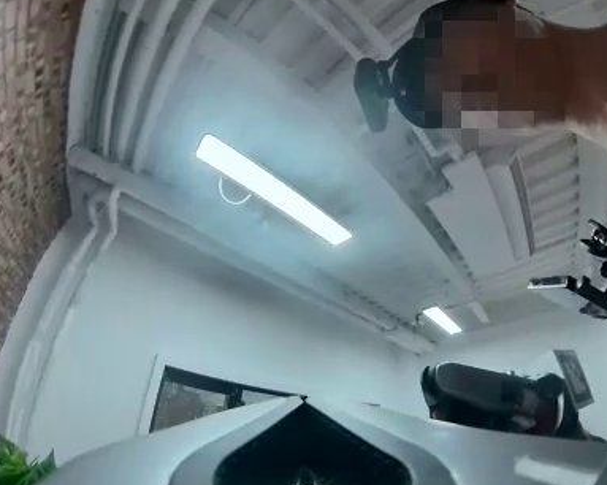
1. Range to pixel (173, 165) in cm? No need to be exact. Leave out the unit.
213
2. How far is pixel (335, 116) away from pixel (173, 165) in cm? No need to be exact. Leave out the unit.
154
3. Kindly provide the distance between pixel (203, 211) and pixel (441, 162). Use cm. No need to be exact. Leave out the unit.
205
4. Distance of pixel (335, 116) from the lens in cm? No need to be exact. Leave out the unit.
158
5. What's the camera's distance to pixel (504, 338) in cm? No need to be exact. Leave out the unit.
318
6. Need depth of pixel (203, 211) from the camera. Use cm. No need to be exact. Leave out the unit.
208
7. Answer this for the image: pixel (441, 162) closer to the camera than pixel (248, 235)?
Yes.
